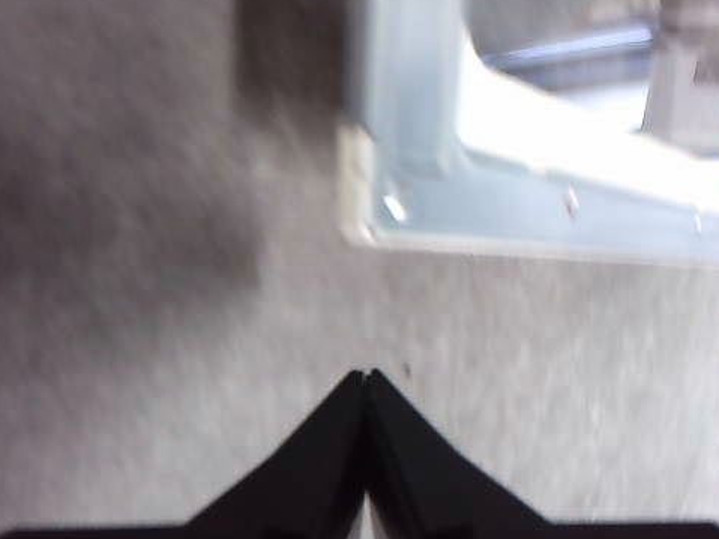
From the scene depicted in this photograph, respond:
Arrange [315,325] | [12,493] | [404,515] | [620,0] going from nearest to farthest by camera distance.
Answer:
[404,515] → [12,493] → [315,325] → [620,0]

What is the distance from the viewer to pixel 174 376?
0.149 metres

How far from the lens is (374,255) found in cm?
19.7

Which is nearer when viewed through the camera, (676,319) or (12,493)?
(12,493)

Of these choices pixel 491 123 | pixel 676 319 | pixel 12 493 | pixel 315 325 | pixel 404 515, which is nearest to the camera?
pixel 404 515

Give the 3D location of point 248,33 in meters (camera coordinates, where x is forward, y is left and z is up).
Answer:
(0.157, 0.026, 0.055)

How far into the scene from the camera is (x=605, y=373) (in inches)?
13.21

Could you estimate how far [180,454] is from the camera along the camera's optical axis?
15.1 centimetres

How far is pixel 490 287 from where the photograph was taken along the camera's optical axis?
24.7cm

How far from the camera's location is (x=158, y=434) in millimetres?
147

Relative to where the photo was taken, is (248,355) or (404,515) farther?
(248,355)

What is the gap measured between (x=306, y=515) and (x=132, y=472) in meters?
0.075

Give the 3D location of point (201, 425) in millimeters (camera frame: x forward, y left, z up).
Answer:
(155, 36, -35)

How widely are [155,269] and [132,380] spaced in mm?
23

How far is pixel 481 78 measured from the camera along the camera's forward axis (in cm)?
14.7

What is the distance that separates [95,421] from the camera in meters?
0.135

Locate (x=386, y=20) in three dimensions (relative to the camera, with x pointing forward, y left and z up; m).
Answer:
(0.121, -0.005, 0.045)

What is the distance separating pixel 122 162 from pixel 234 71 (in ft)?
0.118

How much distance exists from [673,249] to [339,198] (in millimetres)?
138

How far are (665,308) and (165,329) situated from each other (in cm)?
33.3

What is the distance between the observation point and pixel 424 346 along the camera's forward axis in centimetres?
21.9

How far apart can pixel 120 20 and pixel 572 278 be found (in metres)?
0.224

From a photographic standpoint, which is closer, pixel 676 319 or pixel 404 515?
pixel 404 515
